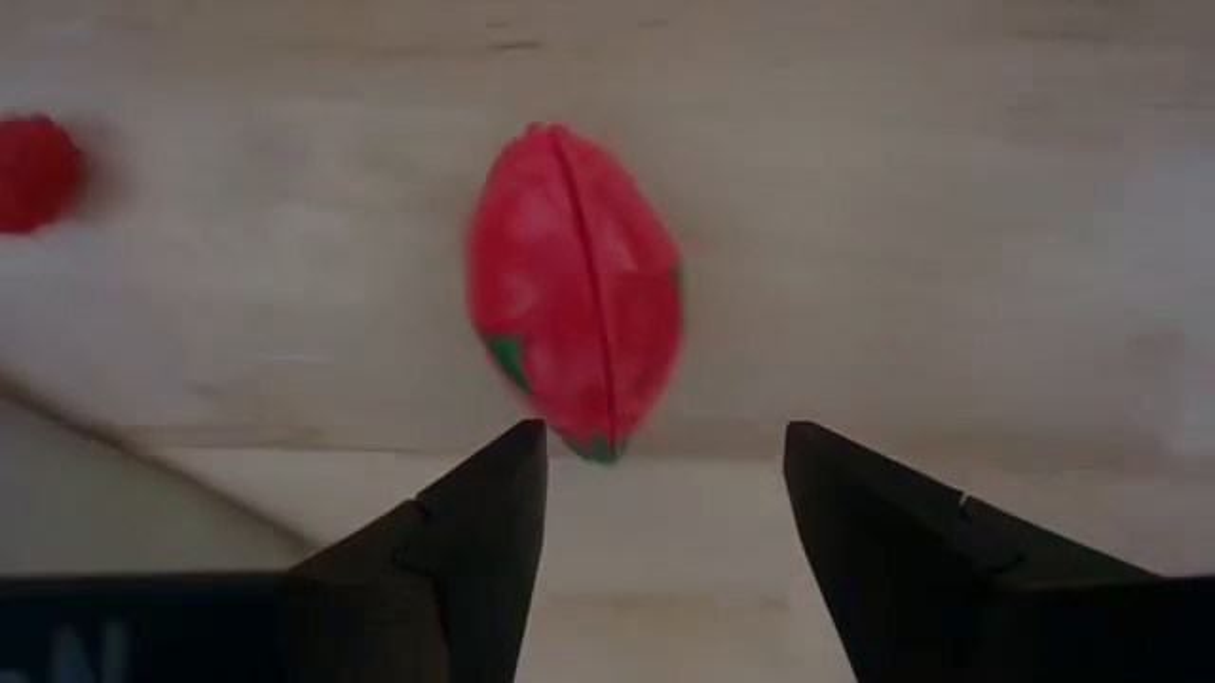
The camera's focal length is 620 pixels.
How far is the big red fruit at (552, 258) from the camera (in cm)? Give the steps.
True span: about 5.7 cm
Edges: (486, 182), (663, 385)
Span in pixels = sqrt((663 - 486)^2 + (385 - 182)^2) = 269 px
Distance from the camera = focal length * true span / span in pixels = 620 * 5.7 / 269 = 13.1 cm
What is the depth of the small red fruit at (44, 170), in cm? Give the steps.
True span: about 2.5 cm
Edges: (44, 116), (44, 226)
Span in pixels = 226 - 116 = 110 px
Distance from the camera = focal length * true span / span in pixels = 620 * 2.5 / 110 = 14.1 cm
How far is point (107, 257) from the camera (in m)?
0.15
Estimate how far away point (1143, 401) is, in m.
0.20
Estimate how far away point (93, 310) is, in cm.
15.8
